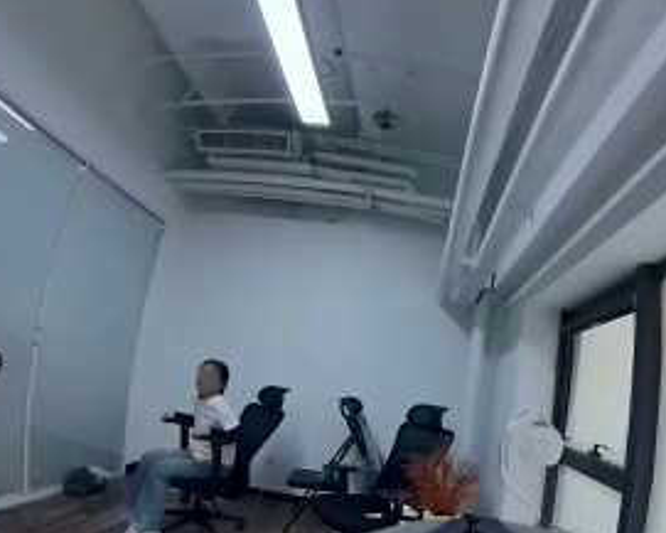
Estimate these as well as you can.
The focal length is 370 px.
> Point (x=600, y=286) and point (x=372, y=241): distance (m)?
Approximately 2.27 m.
> Point (x=490, y=254) and point (x=308, y=229): distance (m)?
Approximately 2.09 m.
> Point (x=438, y=256) and point (x=652, y=521): distance (m)?
Approximately 2.76 m.
